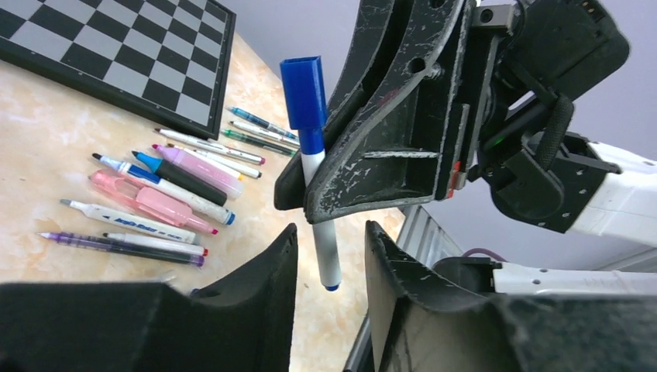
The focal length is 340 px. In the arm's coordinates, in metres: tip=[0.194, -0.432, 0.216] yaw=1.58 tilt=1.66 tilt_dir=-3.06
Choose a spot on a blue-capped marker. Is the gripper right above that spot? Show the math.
Blue-capped marker: at (314, 155)
Spot straight below the gripper: (334, 229)
Offset right in the image ≈ -0.030 m
Offset up in the image ≈ 0.002 m
Image right, in the arm's axes = (cos(yaw), sin(yaw)) = (cos(1.58), sin(1.58)) = (-0.009, 1.000)
Image up, in the arm's axes = (-sin(yaw), cos(yaw)) = (-1.000, -0.009)
Move = offset right · image right + offset up · image up = -0.030 · (-0.009, 1.000) + 0.002 · (-1.000, -0.009) = (-0.002, -0.030) m
Goal = tip + move = (0.194, -0.432) + (-0.002, -0.030) = (0.192, -0.462) m
Length of the move = √((-0.002)² + (-0.030)²) = 0.030 m
Lined up (within 0.02 m)? 0.030 ≥ 0.02, so no
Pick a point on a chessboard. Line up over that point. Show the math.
Chessboard: at (117, 63)
Spot straight below the gripper: (334, 229)
Offset right in the image ≈ -0.165 m
Offset up in the image ≈ 0.253 m
Image right, in the arm's axes = (cos(yaw), sin(yaw)) = (cos(1.58), sin(1.58)) = (-0.009, 1.000)
Image up, in the arm's axes = (-sin(yaw), cos(yaw)) = (-1.000, -0.009)
Move = offset right · image right + offset up · image up = -0.165 · (-0.009, 1.000) + 0.253 · (-1.000, -0.009) = (-0.252, -0.167) m
Goal = tip + move = (0.194, -0.432) + (-0.252, -0.167) = (-0.058, -0.599) m
Length of the move = √((-0.252)² + (-0.167)²) = 0.302 m
Already lined up (within 0.02 m)? 0.302 ≥ 0.02, so no
